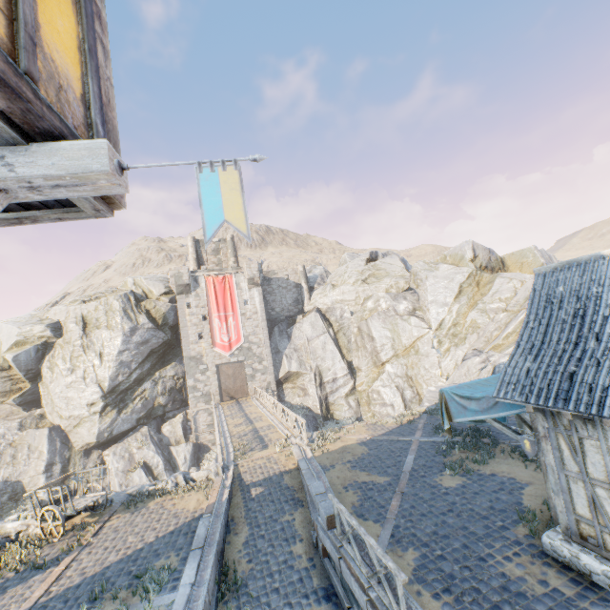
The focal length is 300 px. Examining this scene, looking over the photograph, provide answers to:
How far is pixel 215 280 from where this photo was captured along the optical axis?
109ft

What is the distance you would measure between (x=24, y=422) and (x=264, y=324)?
946 inches

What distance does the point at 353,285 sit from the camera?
37000 mm

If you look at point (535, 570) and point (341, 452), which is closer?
point (535, 570)

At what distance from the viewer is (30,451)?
86.8ft

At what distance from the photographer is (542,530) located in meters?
7.51

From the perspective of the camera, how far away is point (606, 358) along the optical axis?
19.3 ft

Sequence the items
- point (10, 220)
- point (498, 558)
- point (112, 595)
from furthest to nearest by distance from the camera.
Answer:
point (112, 595)
point (498, 558)
point (10, 220)

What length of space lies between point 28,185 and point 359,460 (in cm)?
1408

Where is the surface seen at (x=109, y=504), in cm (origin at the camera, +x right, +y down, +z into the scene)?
(-810, 826, 1262)

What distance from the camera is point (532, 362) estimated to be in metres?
7.11

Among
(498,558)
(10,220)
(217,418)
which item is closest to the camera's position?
(10,220)

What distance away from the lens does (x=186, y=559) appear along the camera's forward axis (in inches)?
337

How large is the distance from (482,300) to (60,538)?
1214 inches

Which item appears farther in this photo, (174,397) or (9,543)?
(174,397)

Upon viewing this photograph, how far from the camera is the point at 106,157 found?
5.59 ft

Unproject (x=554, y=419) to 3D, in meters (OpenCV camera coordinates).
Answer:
(5.43, 2.50, 6.64)

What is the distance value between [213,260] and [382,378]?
81.8 feet

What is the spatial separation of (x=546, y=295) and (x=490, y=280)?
23.5 metres

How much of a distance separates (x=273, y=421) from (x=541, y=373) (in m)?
17.3

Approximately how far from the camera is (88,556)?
370 inches

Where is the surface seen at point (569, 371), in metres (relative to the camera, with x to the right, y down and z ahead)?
(5.44, 1.36, 6.27)

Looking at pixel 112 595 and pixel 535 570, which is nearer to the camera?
pixel 535 570
